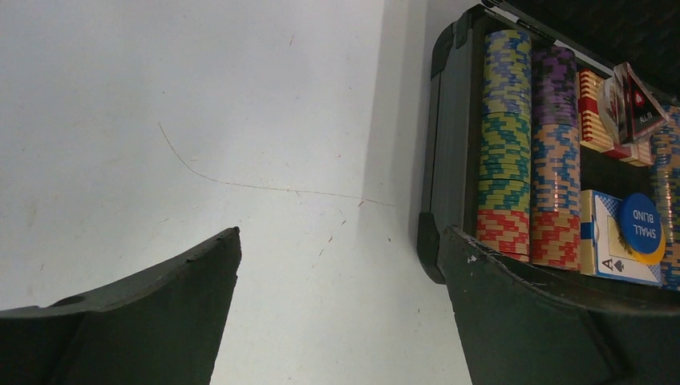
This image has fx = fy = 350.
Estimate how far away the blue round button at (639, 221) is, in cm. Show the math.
True size ≈ 4.8 cm
Edges: (630, 196), (651, 253)
Apparent size = √((651 − 630)² + (253 − 196)²) = 61 px
Distance = focal length × true size ÷ apparent size = 350 × 4.8 ÷ 61 = 27.5 cm
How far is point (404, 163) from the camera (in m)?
0.27
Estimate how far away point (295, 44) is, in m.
0.25
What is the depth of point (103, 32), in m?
0.20
